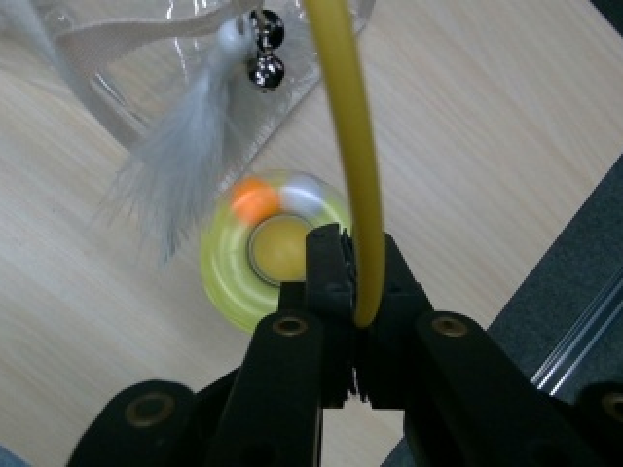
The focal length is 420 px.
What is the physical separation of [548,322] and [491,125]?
95.6 cm

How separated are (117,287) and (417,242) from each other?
0.804ft

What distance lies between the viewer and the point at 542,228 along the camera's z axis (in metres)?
0.385

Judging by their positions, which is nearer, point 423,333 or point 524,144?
point 423,333

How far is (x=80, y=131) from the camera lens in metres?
0.314

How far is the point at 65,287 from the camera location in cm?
31.4

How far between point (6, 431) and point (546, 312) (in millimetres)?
1187

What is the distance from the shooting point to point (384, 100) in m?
0.356

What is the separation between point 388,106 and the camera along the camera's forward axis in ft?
1.169

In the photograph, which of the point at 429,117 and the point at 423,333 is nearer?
the point at 423,333

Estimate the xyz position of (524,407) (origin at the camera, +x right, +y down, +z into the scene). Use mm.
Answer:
(28, 23, 55)

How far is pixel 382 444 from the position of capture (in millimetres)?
360

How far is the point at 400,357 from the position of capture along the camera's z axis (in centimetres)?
8.3

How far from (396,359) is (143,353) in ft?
0.955

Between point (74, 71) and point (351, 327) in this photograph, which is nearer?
point (351, 327)

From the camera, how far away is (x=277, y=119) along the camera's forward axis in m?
0.335

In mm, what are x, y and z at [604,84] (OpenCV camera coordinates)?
(273, -139, 393)

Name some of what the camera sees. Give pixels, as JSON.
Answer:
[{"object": "yellow rod", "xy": [349, 146]}]
